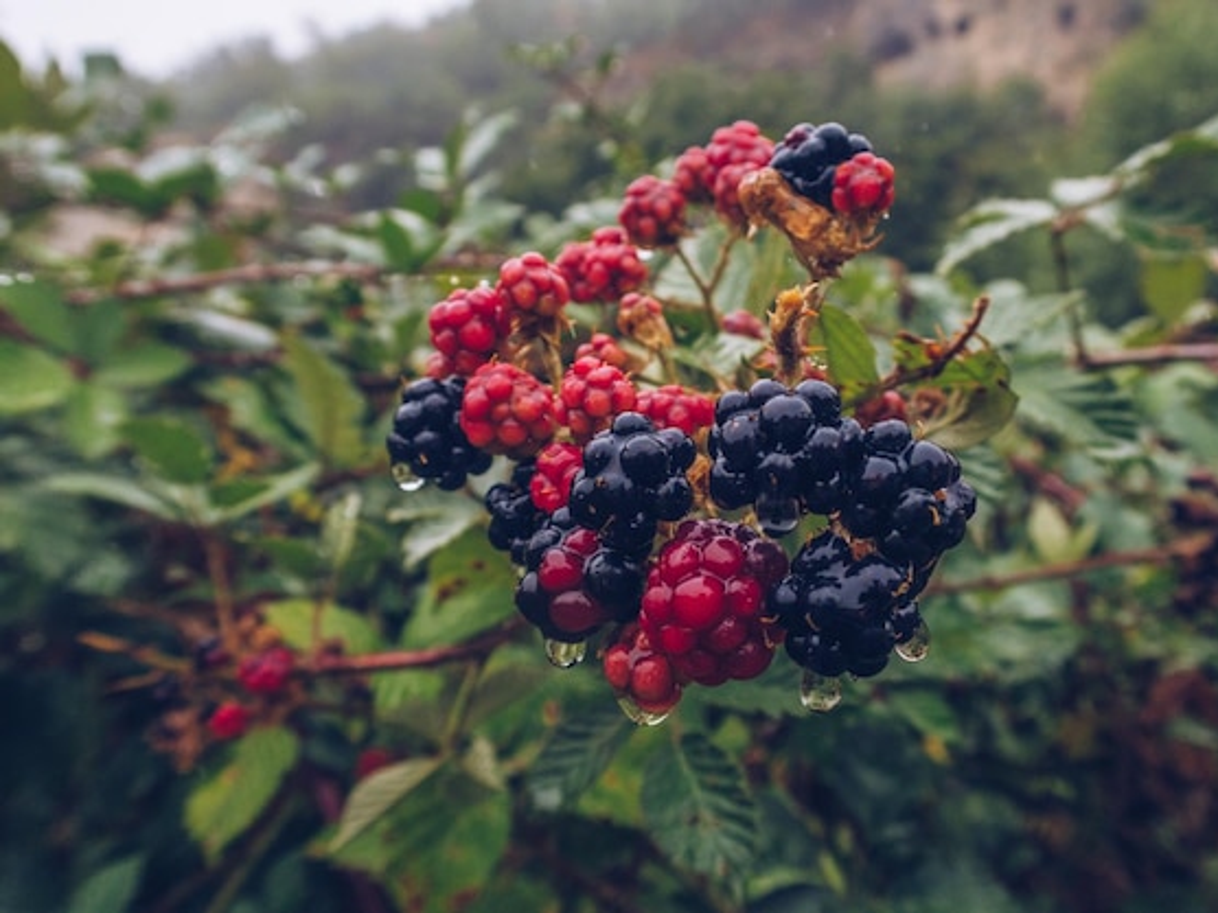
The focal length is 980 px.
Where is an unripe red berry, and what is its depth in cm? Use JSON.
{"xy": [507, 410], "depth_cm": 13.8}
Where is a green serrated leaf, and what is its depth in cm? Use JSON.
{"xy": [699, 809], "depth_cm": 17.2}
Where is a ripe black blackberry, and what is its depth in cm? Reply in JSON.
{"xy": [783, 452], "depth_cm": 11.9}
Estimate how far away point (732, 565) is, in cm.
12.4
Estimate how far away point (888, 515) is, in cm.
12.0
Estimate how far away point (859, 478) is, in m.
0.121
